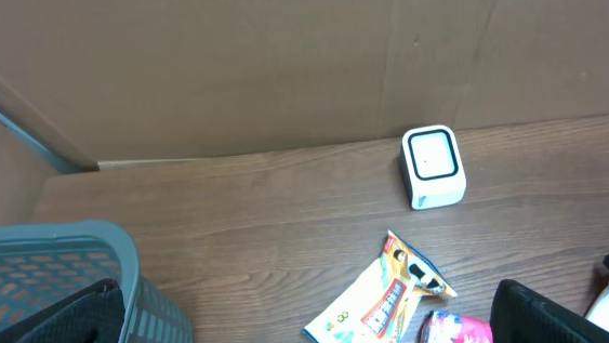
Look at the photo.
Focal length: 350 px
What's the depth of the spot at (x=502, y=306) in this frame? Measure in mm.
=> 82 mm
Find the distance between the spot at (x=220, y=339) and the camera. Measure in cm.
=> 55.4 cm
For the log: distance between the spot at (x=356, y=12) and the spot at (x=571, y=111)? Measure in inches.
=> 19.5 in
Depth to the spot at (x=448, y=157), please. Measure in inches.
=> 23.4 in
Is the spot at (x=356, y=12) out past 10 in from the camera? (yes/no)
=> yes
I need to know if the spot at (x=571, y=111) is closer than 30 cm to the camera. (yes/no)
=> no
